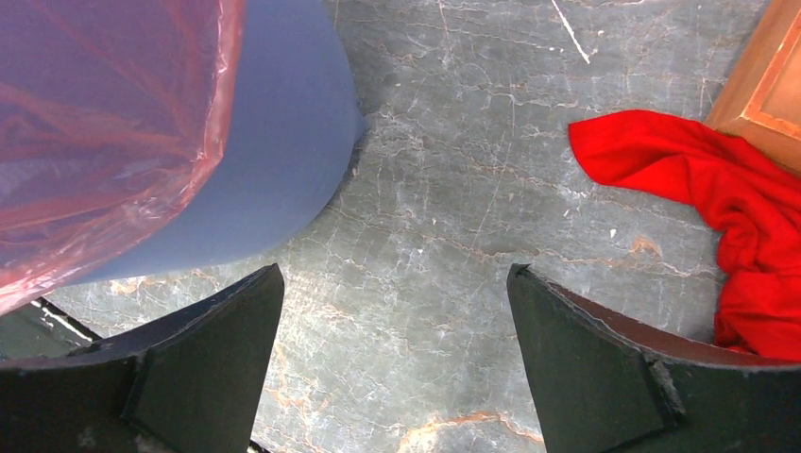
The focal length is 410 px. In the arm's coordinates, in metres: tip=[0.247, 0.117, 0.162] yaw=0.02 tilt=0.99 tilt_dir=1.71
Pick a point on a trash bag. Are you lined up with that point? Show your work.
Trash bag: pixel (118, 71)
Where the gripper would land, going straight down: (434, 270)
Offset right in the image ≈ -0.045 m
Offset up in the image ≈ 0.044 m
Image right, in the arm's axes = (cos(yaw), sin(yaw)) = (cos(0.02), sin(0.02)) = (1.000, 0.020)
Image up, in the arm's axes = (-sin(yaw), cos(yaw)) = (-0.020, 1.000)
Move = offset right × image right + offset up × image up = -0.045 × (1.000, 0.020) + 0.044 × (-0.020, 1.000) = (-0.046, 0.043) m
New position = tip + move = (0.247, 0.117) + (-0.046, 0.043) = (0.201, 0.160) m
Distance to move = √((-0.046)² + 0.043²) = 0.063 m
Lined up (within 0.02 m)? 0.063 ≥ 0.02, so no
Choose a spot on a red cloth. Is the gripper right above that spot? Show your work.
Red cloth: pixel (646, 151)
Where the gripper would land, going straight down: (434, 270)
Offset right in the image ≈ 0.139 m
Offset up in the image ≈ 0.076 m
Image right, in the arm's axes = (cos(yaw), sin(yaw)) = (cos(0.02), sin(0.02)) = (1.000, 0.020)
Image up, in the arm's axes = (-sin(yaw), cos(yaw)) = (-0.020, 1.000)
Move = offset right × image right + offset up × image up = 0.139 × (1.000, 0.020) + 0.076 × (-0.020, 1.000) = (0.137, 0.079) m
New position = tip + move = (0.247, 0.117) + (0.137, 0.079) = (0.384, 0.196) m
Distance to move = √(0.137² + 0.079²) = 0.158 m
Lined up (within 0.02 m)? 0.158 ≥ 0.02, so no
